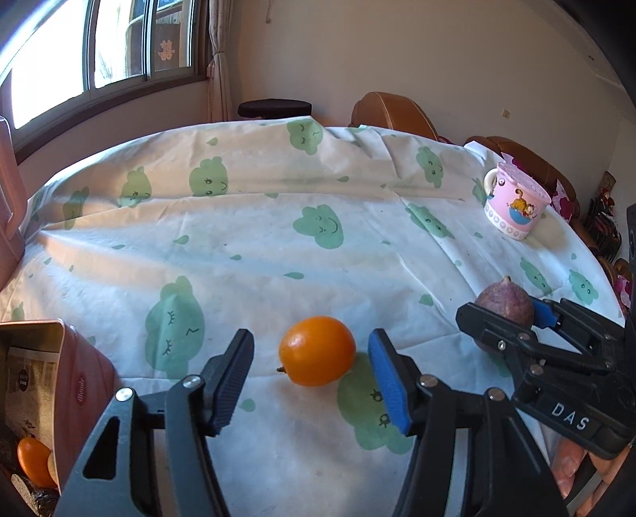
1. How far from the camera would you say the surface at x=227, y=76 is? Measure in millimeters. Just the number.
1520
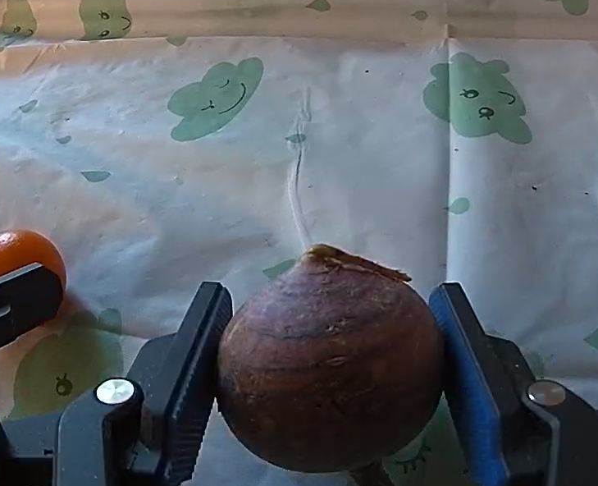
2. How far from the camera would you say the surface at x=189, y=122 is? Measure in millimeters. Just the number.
226
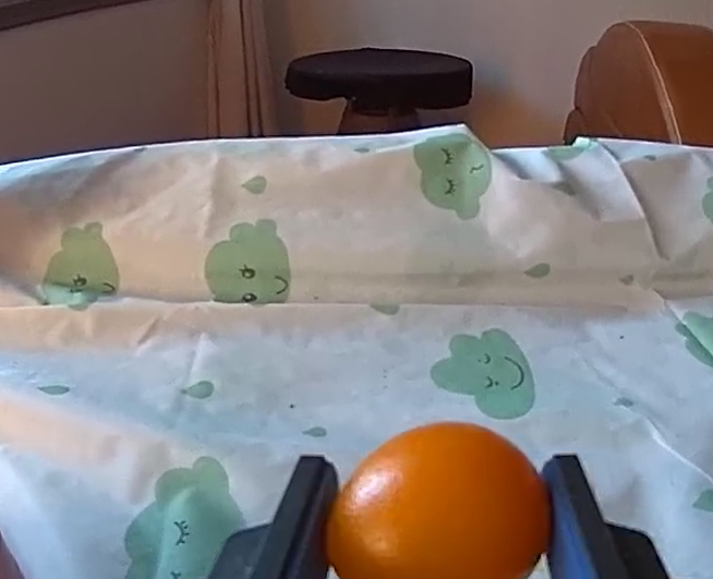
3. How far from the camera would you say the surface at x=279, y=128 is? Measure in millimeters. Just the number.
2461
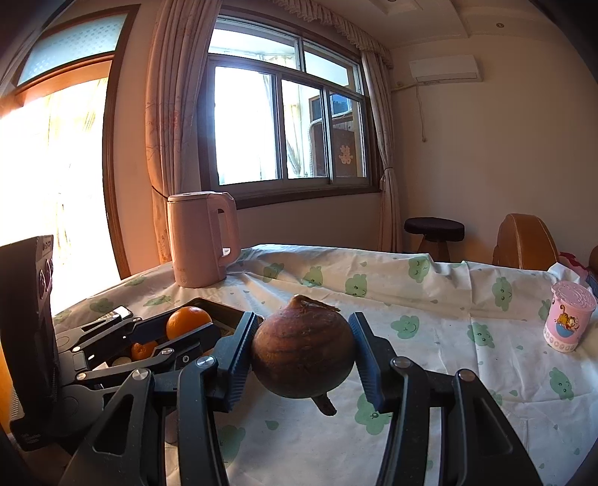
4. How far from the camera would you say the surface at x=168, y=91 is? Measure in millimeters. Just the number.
761
